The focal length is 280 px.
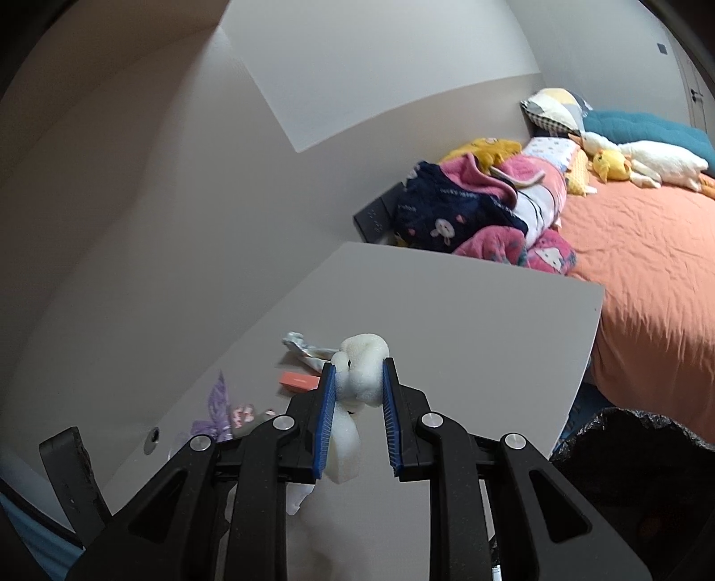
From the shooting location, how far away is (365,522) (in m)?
0.175

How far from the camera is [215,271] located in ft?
1.428

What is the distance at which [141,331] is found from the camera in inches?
14.48

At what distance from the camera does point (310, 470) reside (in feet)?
0.209

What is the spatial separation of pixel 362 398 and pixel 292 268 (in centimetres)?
44.6

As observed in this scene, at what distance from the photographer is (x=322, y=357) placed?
336 millimetres

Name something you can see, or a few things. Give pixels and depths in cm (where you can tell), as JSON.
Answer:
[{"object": "white foam scrap", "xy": [360, 371], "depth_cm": 12.1}, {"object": "black-lined bin", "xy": [635, 483]}, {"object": "orange sheet", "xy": [648, 268]}]

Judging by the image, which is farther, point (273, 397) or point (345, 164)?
point (345, 164)

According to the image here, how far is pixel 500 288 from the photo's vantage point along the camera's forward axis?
0.982 ft

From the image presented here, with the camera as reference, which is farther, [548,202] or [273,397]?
[548,202]

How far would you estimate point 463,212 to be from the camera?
493 millimetres

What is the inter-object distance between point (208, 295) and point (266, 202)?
199 mm

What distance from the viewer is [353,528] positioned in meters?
0.173

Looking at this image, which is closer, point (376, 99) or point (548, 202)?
point (376, 99)

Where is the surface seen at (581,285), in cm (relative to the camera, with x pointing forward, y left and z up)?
(23.9, -25.6, 1.8)

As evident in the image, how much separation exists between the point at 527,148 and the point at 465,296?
1.273 metres

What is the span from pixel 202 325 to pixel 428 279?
39.5 cm

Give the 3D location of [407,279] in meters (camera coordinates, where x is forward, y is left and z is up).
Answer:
(0.397, -0.071, 0.032)
